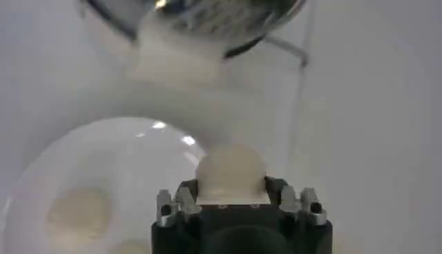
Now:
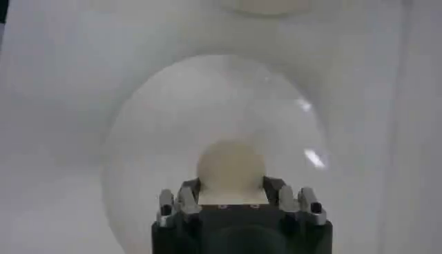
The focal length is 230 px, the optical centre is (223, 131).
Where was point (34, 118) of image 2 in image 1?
out of view
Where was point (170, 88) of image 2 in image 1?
[76, 144]
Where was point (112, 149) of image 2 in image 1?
[12, 200]
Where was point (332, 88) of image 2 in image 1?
[231, 140]
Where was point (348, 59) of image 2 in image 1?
[246, 116]
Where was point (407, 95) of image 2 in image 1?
[294, 145]
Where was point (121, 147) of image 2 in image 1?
[22, 197]
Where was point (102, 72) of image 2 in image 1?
[10, 129]
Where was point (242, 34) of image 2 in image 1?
[151, 96]
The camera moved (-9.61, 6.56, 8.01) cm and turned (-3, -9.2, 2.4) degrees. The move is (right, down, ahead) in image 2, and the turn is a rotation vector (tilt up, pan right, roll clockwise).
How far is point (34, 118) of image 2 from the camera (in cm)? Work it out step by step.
In image 1: out of view, so can't triangulate
Depth ≈ 26.7 cm
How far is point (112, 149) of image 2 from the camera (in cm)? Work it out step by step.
In image 1: (12, 200)
Lens distortion: small
Corrected for the turn = (12, 200) rotated by (3, 9.2, -2.4) degrees = (76, 187)
Parallax in y = 187 - 149 = 38 px
Pixels from centre = 187 - 131 = 56 px
Depth = (focal length × move down - pixels from centre × move ahead) / parallax = (230 × 6.56 - 56 × 8.01) / 38 = (1508.8 - 448.56) / 38 = 1060.24 / 38 = 27.9 cm
